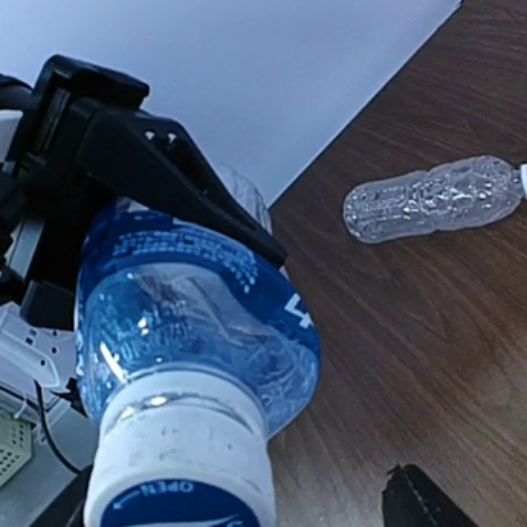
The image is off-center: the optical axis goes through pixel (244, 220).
What is the camera-relative position of the bottle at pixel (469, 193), in centimeters, with the axes x right, y down, z forward? Answer: [20.3, -2.4, 43.8]
